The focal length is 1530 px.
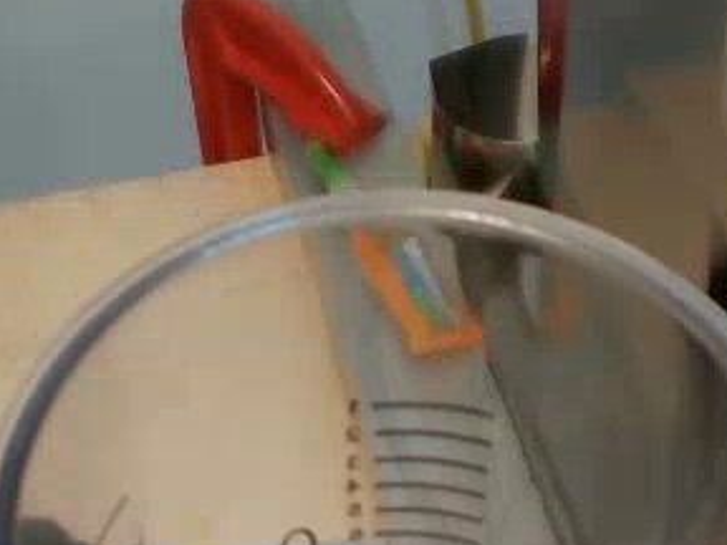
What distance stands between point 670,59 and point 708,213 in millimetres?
35

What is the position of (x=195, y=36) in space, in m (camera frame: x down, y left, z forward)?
(-0.103, 0.073, 0.670)

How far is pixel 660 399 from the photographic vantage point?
0.357ft

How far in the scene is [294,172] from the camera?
0.61 m

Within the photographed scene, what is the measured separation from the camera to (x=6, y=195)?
4.288ft

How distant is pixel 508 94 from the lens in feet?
1.85

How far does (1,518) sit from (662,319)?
4.6cm

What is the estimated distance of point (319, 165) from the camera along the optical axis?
59.3 centimetres

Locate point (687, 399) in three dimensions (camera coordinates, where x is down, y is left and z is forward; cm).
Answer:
(0.9, -2.2, 10.6)

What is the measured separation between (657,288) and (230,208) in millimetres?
563

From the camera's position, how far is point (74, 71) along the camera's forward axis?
124.4cm

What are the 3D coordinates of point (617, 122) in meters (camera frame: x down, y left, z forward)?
(-0.037, -0.062, 0.377)

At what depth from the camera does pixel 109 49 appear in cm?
123.7

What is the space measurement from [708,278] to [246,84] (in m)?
0.36

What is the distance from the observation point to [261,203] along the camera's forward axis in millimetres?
664

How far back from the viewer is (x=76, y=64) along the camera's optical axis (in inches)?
48.75
